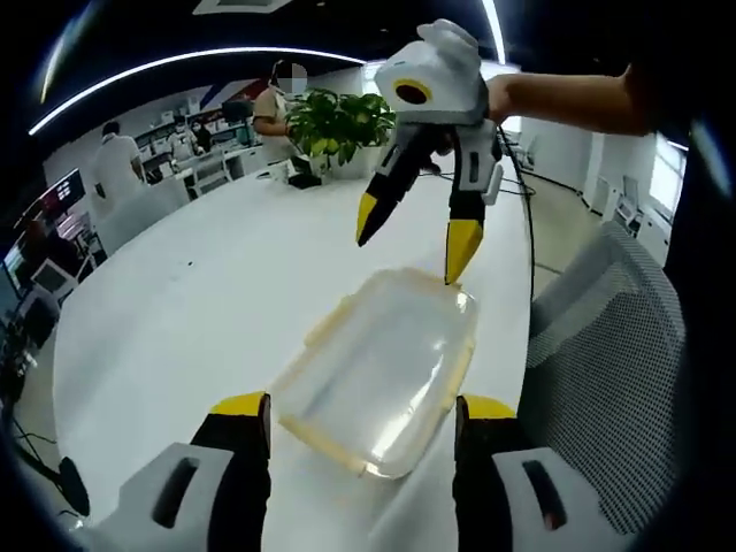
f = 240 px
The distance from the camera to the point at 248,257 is 16 inches.
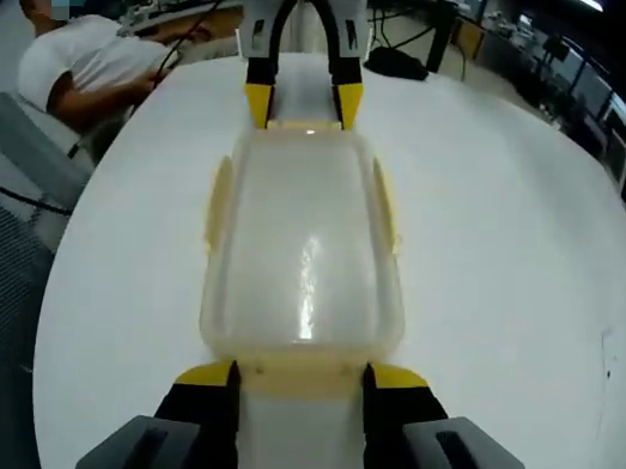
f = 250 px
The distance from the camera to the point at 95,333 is 4 inches.
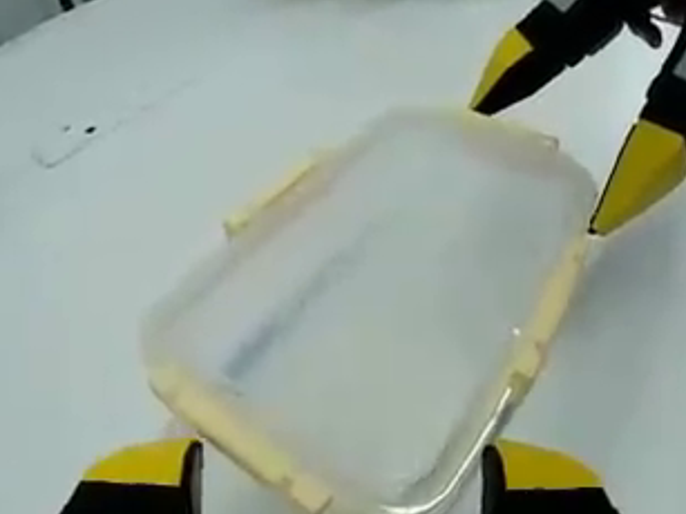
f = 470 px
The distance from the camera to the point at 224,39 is 20 inches.
